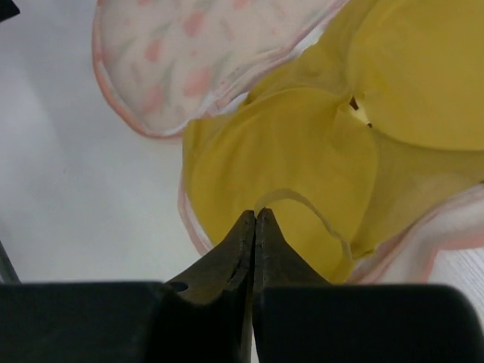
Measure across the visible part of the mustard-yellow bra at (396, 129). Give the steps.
Real span ≈ 14.1 cm
Edges: (337, 17), (436, 203)
Apparent span = √((436 - 337)² + (203 - 17)²) = 211 px
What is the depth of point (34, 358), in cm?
3.0
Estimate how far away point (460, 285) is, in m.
0.235
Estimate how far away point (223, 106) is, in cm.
27.8
